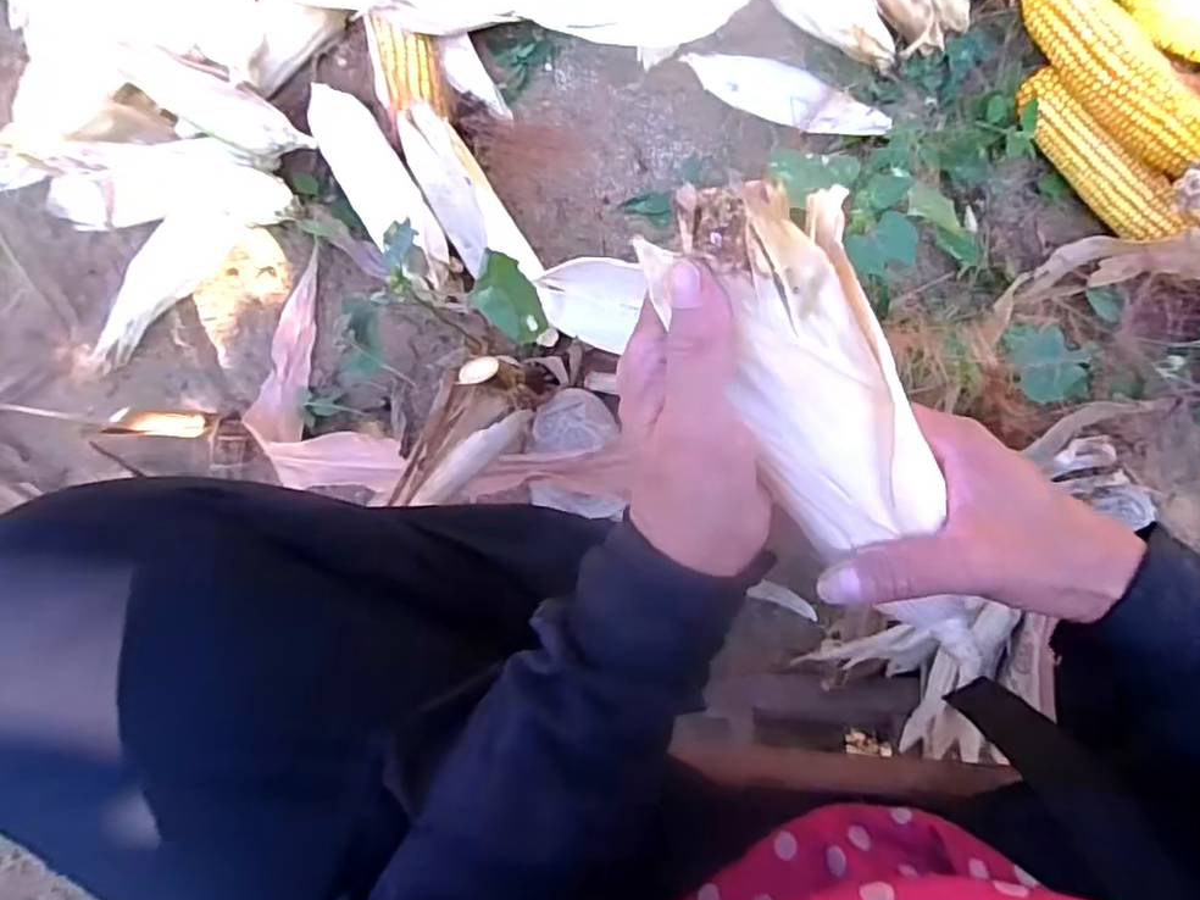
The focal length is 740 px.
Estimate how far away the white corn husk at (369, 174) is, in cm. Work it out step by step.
Endpoints: (314, 83), (440, 285)
True size ≈ 21.4 cm
Size in the image = sqrt((440 - 314)^2 + (285 - 83)^2) = 238 px
Distance from the camera = focal length * true size / size in the image = 740 * 21.4 / 238 = 66.5 cm
